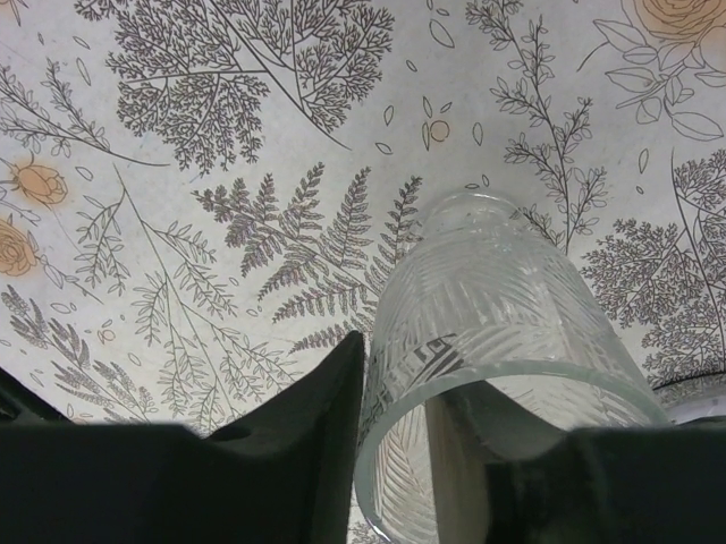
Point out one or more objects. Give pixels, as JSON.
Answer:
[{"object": "clear patterned glass", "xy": [489, 341]}, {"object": "wine glass", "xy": [501, 307]}]

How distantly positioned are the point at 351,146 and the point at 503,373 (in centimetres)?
11.8

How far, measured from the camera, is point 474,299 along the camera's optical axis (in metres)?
0.115

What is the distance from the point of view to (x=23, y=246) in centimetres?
22.1

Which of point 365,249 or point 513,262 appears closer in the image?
point 513,262

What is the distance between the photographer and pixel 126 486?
0.032 m

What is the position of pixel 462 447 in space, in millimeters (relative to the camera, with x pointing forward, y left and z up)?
(69, -14, -25)

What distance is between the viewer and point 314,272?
212 mm

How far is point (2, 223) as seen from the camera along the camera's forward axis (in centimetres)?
21.7

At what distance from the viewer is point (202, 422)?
0.851ft

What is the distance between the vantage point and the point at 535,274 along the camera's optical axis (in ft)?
0.419

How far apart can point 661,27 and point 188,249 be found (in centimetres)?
19.5

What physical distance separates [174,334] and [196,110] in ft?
0.345

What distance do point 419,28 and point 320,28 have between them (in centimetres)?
3.3

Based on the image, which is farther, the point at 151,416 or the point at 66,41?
the point at 151,416

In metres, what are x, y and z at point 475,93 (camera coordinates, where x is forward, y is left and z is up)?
(0.171, -0.040, 0.063)

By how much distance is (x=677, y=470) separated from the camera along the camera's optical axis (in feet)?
0.099

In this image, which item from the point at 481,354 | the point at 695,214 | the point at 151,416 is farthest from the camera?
the point at 151,416
